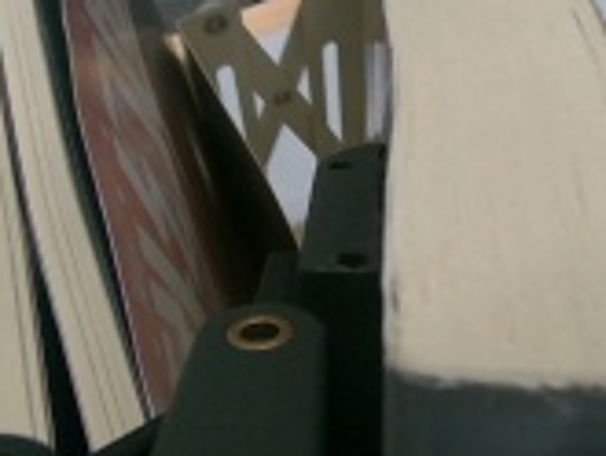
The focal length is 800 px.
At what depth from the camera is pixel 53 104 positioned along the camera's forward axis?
0.414ft

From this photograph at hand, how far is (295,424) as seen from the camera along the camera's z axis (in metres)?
0.07

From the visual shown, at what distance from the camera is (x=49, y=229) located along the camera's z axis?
0.380ft

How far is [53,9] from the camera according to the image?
0.472 ft

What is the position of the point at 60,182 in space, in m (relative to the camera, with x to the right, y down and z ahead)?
(-0.034, -0.007, 0.119)

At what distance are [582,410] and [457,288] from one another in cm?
1.2

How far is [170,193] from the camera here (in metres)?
0.17

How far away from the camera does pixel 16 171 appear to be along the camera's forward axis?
123 millimetres

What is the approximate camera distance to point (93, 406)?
10.4 cm

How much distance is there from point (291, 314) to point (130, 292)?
4.1 cm

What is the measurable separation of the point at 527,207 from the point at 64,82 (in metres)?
0.09

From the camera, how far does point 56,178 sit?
0.12 metres

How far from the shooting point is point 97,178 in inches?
4.74

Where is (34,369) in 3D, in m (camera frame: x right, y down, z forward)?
(-0.035, 0.018, 0.109)

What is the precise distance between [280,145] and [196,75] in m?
0.17

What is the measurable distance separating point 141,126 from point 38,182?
0.151ft

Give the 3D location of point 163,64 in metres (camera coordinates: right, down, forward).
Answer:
(-0.039, -0.047, 0.235)
